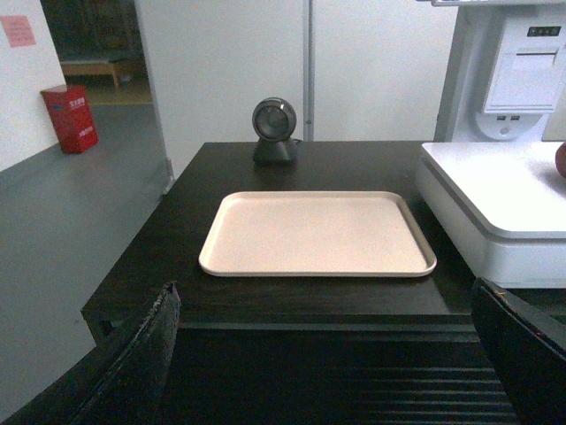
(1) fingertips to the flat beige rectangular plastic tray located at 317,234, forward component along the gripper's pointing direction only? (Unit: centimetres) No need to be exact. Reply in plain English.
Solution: In the gripper's forward direction, the gap from the tips to the flat beige rectangular plastic tray located at 317,234 measures 37 cm.
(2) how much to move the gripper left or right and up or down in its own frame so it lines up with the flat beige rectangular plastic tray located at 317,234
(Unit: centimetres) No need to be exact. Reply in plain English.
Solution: To center the flat beige rectangular plastic tray located at 317,234 on the tool axis, the gripper moves 3 cm to the right and 21 cm down.
